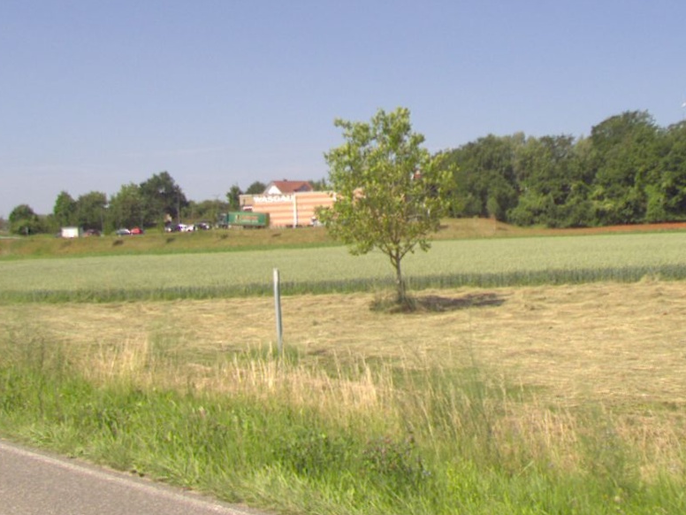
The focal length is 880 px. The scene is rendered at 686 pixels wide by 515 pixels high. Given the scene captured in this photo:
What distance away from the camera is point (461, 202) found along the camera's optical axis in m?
27.9

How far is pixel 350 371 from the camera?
16648 mm

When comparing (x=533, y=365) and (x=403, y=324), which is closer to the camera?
(x=533, y=365)

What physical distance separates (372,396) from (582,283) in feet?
82.3

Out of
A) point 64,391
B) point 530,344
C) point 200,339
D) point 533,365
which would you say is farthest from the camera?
point 200,339

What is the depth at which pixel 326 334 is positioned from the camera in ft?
81.3

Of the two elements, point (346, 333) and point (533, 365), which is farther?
point (346, 333)

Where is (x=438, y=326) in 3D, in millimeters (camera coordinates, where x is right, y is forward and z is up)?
(2792, 25434, -1945)

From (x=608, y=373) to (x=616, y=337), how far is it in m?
6.68

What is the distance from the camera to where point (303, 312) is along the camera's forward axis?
31.3 metres

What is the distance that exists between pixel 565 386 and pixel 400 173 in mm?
14272

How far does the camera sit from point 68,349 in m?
12.6

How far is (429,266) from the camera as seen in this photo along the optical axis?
42.9 m

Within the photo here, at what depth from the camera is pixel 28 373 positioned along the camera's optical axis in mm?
10723

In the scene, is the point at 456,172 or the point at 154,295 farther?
the point at 154,295

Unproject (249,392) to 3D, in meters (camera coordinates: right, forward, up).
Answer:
(-1.58, 15.22, -2.25)

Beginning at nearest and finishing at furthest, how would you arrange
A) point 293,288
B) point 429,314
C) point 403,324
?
point 403,324 < point 429,314 < point 293,288

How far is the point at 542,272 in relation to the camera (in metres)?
37.5

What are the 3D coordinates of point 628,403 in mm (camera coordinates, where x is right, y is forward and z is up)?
(4064, 12487, -2013)

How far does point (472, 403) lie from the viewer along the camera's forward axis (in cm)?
1340

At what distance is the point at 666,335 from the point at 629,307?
7.31m

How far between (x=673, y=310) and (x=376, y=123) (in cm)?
1062

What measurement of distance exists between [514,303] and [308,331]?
28.1 ft
